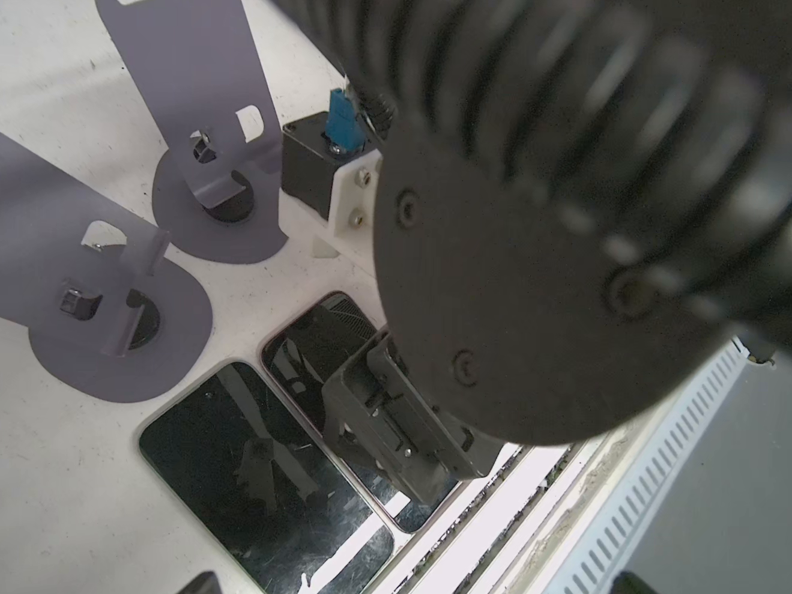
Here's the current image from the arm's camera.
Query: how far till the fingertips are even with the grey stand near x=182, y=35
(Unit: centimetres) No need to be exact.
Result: 15
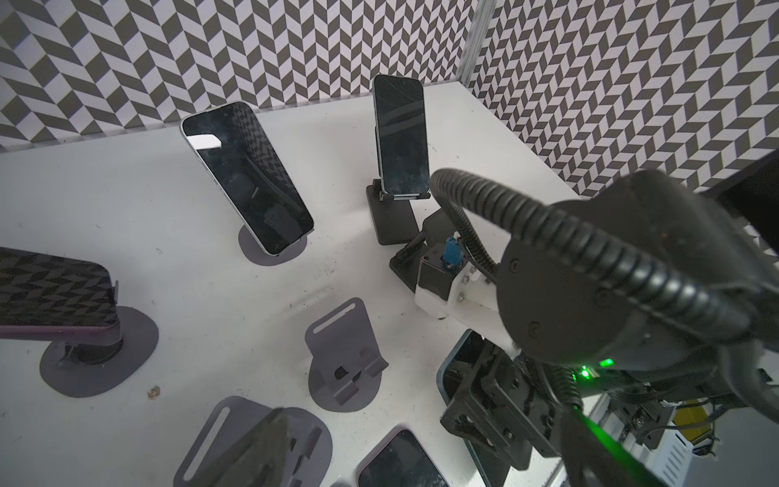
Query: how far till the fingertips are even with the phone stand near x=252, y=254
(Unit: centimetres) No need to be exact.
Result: 27
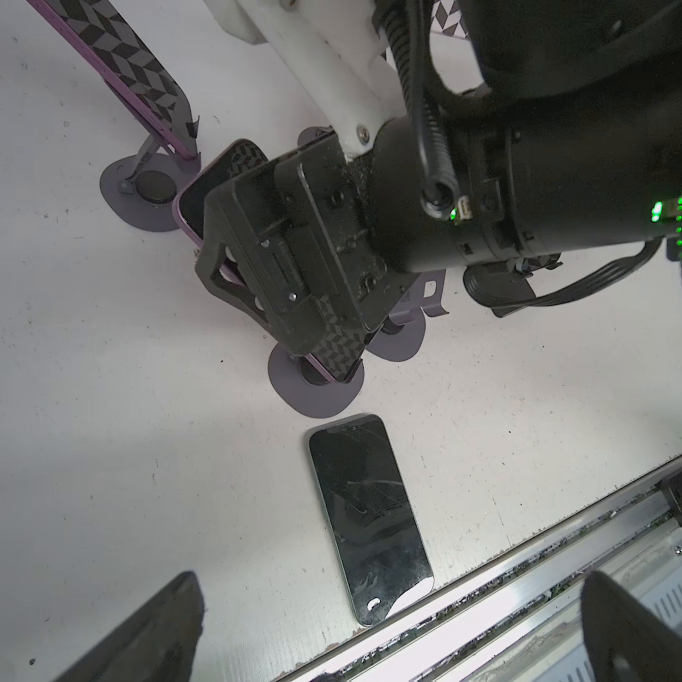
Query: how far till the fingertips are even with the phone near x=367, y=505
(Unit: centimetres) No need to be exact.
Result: 17
